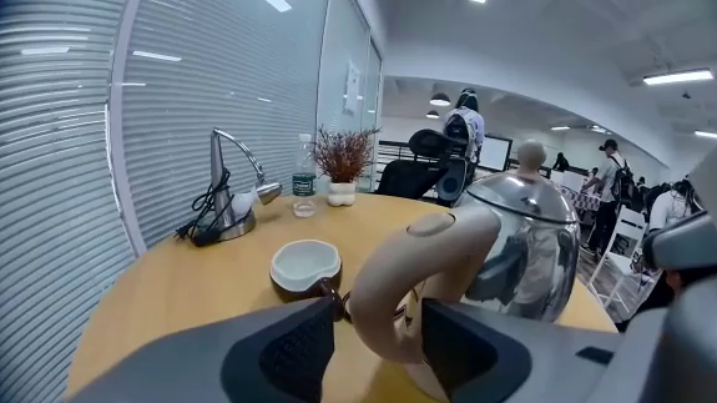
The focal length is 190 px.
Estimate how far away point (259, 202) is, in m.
0.408
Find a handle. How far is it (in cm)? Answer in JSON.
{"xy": [440, 252], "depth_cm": 9.4}
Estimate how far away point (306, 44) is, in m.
0.821
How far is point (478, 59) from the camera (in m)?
2.270
